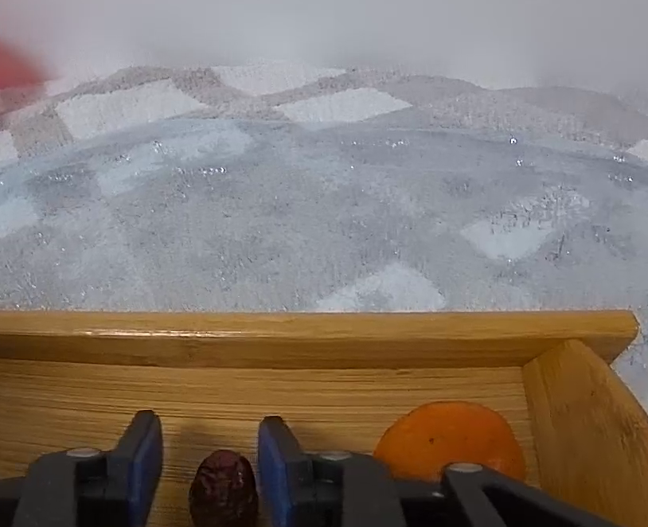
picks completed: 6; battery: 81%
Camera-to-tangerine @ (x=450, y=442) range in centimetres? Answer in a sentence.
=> The range from the camera to the tangerine @ (x=450, y=442) is 14.2 centimeters.
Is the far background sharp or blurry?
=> Blurry
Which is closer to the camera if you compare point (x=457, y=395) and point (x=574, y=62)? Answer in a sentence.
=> In this photo, of point (x=457, y=395) and point (x=574, y=62), the one closer to the camera is point (x=457, y=395).
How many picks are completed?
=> 6 picks are completed.
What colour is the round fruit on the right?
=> Orange
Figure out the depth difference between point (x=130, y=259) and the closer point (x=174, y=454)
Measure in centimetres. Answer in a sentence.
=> Compared with point (x=174, y=454), point (x=130, y=259) is farther from the lens by 8.7 centimeters.
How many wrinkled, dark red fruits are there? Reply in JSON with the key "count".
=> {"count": 1}
